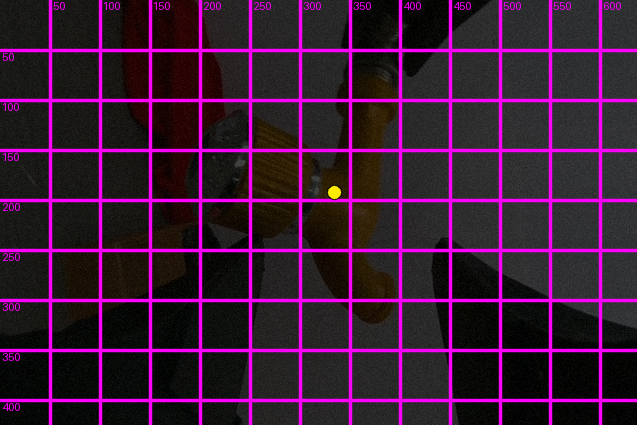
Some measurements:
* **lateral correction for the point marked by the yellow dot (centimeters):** 0.3 to the left
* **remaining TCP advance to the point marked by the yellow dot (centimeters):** 1.4
